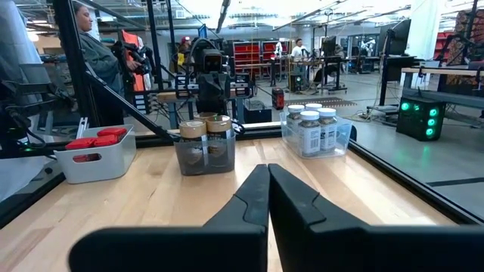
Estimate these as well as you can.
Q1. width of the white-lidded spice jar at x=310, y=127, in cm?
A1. 5.0 cm

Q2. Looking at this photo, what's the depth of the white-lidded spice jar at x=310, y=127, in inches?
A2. 23.1 in

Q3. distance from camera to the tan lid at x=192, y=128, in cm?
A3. 52.3 cm

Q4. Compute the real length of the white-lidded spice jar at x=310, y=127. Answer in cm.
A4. 10.9 cm

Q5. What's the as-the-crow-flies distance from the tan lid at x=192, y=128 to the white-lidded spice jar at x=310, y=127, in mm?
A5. 275 mm

